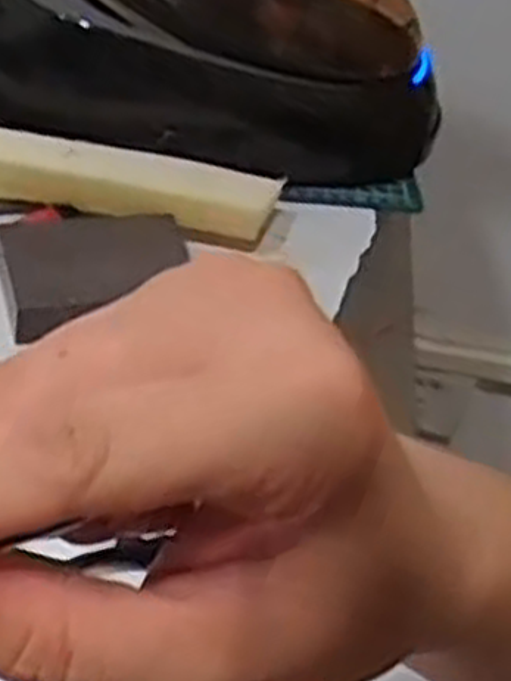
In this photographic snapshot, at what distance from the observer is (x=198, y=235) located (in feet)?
2.18

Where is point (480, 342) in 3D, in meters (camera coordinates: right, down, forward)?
(0.224, 0.002, 1.173)

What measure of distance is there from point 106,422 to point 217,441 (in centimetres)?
1.8

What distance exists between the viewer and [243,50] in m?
0.70

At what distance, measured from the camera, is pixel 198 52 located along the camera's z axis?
693 mm

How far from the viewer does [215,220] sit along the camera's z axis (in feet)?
2.18

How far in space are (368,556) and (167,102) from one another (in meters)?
0.56

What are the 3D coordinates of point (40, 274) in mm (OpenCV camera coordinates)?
(-111, -34, 578)

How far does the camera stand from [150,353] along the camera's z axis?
0.631 feet

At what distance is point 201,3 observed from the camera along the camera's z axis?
0.69 meters

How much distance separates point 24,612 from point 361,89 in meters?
0.59

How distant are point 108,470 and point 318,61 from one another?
0.58m

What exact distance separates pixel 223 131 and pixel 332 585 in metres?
0.57

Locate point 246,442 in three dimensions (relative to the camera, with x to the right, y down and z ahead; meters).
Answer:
(-0.002, 0.016, 0.180)

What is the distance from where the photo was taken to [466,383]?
3.956 feet

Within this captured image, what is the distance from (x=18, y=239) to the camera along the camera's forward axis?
2.010 feet

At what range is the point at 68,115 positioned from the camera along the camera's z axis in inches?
30.14
